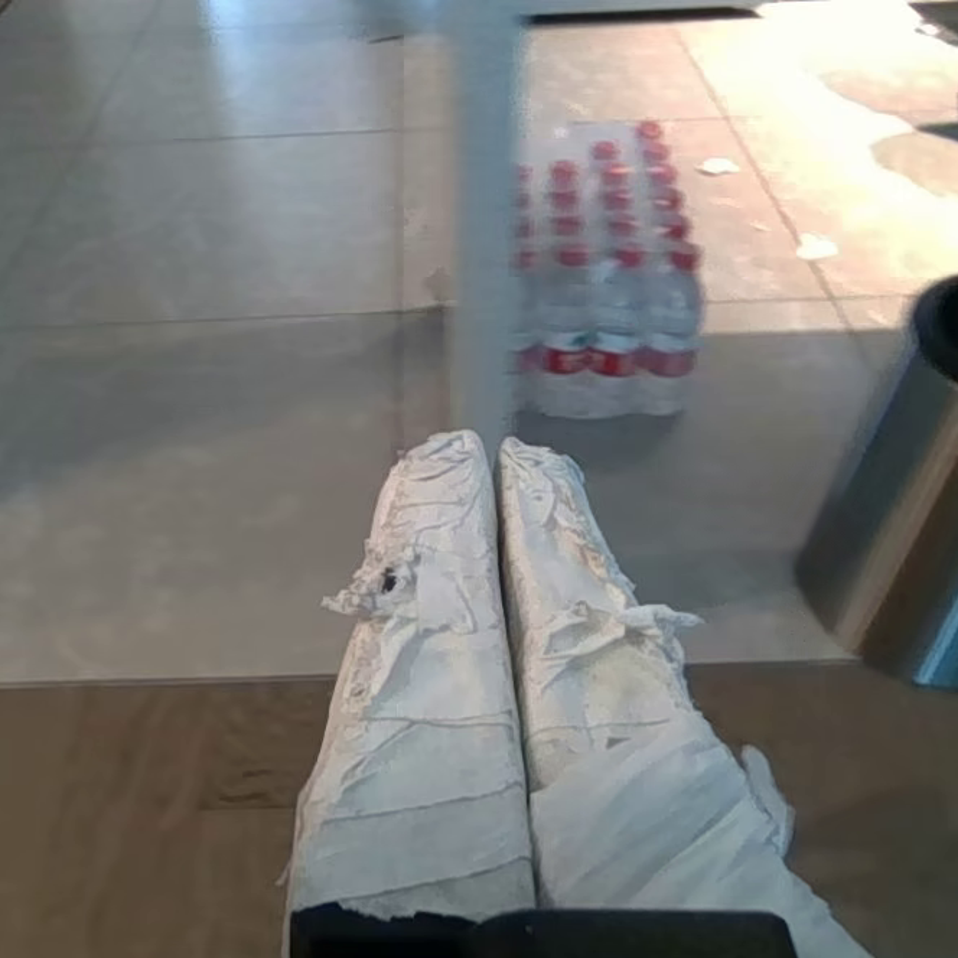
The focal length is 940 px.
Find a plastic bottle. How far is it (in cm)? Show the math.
Pixel: (675, 300)
Edge pixels: (662, 414), (681, 246)
Size in pixels = √((681 − 662)² + (414 − 246)²) = 169 px
Real size ≈ 20.4 cm
Depth = focal length × real size ÷ size in pixels = 940 × 20.4 ÷ 169 = 113.5 cm
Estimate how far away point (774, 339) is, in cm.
126.7
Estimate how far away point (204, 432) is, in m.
1.180
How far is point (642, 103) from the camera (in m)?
1.831
